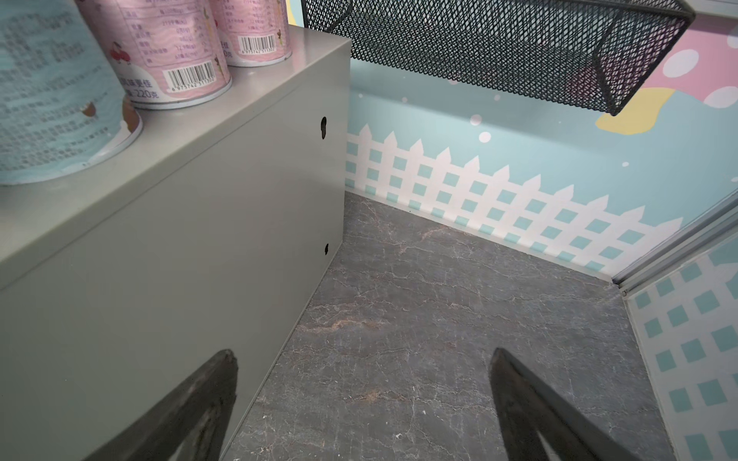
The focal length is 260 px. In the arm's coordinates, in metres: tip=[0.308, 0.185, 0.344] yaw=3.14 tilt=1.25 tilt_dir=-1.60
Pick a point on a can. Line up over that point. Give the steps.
Can: pixel (70, 120)
Going straight down, the gripper lands at: (338, 458)
Gap right in the image ≈ -0.131 m
Gap up in the image ≈ 0.080 m
Image right, in the arm's axes = (cos(yaw), sin(yaw)) = (cos(3.14), sin(3.14)) = (-1.000, 0.002)
Image up, in the arm's axes = (-sin(yaw), cos(yaw)) = (-0.002, -1.000)
Move = gap right · image right + gap up · image up = -0.131 · (-1.000, 0.002) + 0.080 · (-0.002, -1.000) = (0.131, -0.080) m
Goal = tip + move = (0.308, 0.185) + (0.131, -0.080) = (0.439, 0.105) m
Distance to move = √(0.131² + (-0.080)²) = 0.153 m
Already lined up (within 0.02 m)? 0.153 ≥ 0.02, so no
